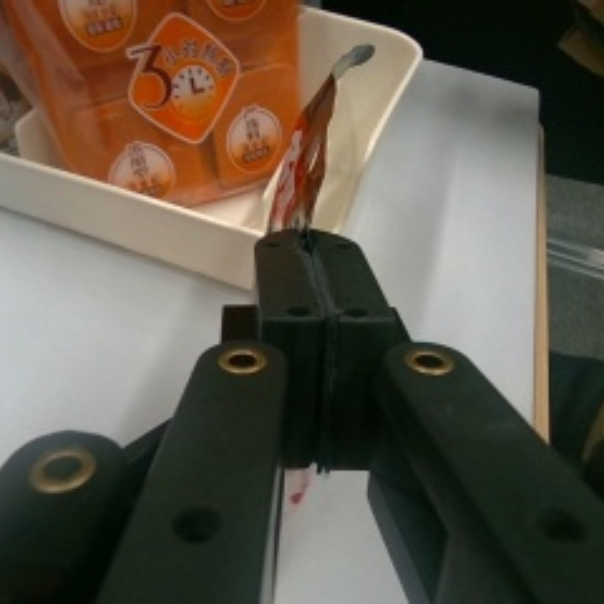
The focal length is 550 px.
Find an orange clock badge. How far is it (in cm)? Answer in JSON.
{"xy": [187, 74], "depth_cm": 26.7}
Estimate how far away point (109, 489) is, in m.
0.060
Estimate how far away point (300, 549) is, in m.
0.209
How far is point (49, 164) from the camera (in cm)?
28.2
